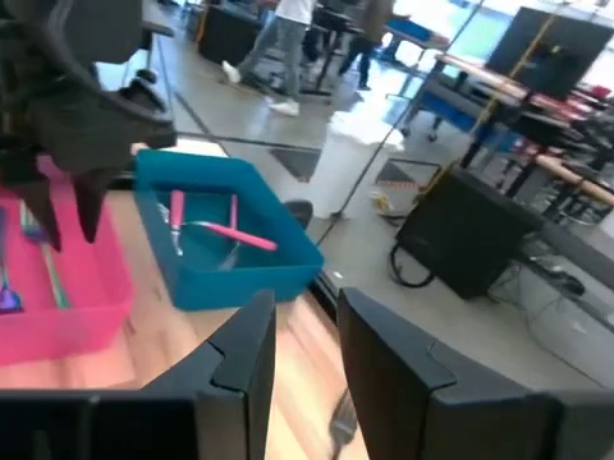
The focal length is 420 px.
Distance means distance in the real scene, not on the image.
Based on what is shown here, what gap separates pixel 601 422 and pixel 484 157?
3762mm

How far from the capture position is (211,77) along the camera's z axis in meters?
4.088

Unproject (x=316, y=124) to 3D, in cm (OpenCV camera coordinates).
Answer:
(8.3, -104.5, 412.5)

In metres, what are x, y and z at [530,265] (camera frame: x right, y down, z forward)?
(1.309, 0.208, 2.545)

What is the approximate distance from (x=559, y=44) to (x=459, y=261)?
1404mm

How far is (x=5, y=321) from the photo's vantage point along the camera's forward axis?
279 mm

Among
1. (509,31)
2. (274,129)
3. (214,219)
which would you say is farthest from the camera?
(274,129)

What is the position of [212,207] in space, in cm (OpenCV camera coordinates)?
(-14.5, -3.4, 62.4)

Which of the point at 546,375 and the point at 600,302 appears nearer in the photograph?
the point at 546,375

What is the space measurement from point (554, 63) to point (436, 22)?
96.49 inches

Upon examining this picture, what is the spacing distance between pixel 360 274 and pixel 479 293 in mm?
716

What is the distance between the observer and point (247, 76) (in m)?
4.364

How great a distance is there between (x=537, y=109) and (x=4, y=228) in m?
3.016

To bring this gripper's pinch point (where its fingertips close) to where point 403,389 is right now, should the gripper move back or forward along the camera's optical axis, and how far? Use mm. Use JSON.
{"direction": "back", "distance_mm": 41}

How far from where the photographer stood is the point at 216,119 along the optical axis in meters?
3.218

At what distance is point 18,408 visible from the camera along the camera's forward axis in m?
0.032

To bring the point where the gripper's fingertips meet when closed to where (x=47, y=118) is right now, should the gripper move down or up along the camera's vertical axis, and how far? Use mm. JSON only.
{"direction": "up", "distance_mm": 87}

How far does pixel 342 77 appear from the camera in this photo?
4.975 meters

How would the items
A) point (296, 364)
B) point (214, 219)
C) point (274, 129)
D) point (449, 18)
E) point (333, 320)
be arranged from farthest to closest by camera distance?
point (449, 18), point (274, 129), point (214, 219), point (333, 320), point (296, 364)

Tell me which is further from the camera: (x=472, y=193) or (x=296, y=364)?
(x=472, y=193)

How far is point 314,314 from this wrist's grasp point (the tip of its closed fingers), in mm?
425

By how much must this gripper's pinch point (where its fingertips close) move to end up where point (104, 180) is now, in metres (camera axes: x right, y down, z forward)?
(-0.160, -0.058, 0.200)

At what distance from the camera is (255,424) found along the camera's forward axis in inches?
2.65

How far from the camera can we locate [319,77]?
4727 mm

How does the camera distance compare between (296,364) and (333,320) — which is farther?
(333,320)

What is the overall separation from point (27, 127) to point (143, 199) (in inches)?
10.77

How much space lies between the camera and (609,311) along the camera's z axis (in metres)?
2.527
